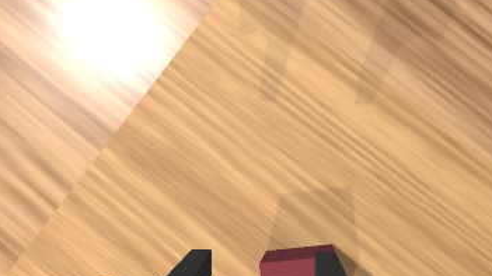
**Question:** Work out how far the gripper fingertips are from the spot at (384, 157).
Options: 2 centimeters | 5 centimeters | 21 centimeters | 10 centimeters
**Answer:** 10 centimeters

